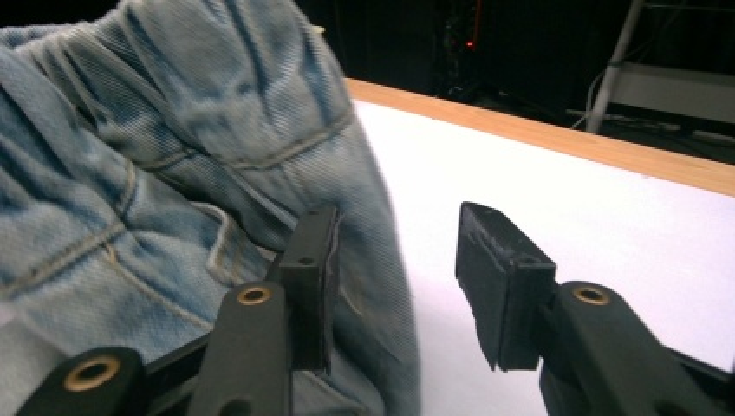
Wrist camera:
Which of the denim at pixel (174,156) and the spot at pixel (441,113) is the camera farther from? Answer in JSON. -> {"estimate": "spot at pixel (441,113)"}
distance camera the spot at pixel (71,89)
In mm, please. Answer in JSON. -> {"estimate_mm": 133}
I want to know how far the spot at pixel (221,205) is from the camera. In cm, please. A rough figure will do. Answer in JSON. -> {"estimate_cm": 16}
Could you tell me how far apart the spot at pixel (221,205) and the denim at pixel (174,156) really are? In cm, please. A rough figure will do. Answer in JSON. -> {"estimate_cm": 3}
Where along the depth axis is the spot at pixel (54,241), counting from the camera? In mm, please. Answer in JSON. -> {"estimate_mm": 118}
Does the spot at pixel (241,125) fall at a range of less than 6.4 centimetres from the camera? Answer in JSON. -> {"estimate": false}
